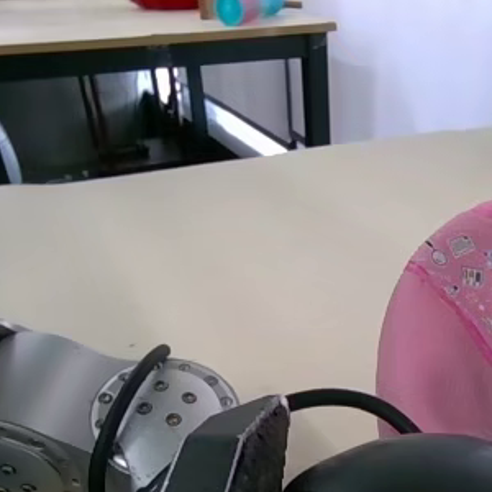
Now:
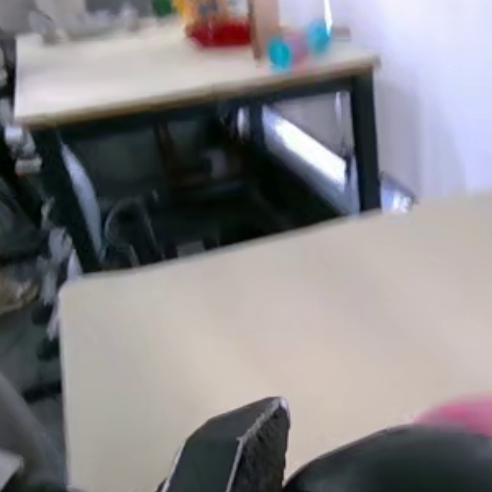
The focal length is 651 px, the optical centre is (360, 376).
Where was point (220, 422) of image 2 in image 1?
on the gripper
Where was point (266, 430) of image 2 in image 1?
on the gripper
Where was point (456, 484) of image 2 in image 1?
on the gripper
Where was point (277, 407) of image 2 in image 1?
on the gripper
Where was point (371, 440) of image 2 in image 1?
on the gripper
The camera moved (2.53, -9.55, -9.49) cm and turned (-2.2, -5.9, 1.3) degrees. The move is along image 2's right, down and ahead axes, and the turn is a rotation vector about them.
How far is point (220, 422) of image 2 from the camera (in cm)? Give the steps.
Same point in image 1: it moves with the camera, so can't triangulate
Depth ≈ 8.3 cm
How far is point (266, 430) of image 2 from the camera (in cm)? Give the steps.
Same point in image 1: it moves with the camera, so can't triangulate
Depth ≈ 8.6 cm
